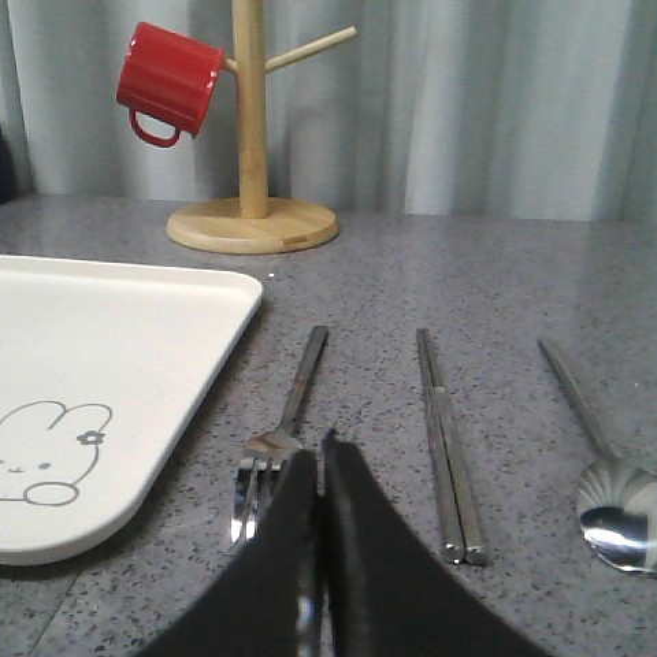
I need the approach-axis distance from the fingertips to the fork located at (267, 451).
128 mm
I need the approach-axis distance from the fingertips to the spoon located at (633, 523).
102 mm
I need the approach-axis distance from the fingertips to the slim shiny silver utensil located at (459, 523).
105 mm
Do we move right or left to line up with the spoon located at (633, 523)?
right
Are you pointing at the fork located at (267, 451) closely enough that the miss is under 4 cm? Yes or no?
no
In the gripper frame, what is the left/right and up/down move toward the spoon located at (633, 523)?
right 109 mm / down 83 mm
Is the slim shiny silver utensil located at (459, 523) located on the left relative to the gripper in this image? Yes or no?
no
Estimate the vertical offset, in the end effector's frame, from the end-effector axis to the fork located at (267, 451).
down 71 mm
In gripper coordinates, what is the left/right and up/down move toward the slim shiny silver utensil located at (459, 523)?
right 49 mm / down 86 mm
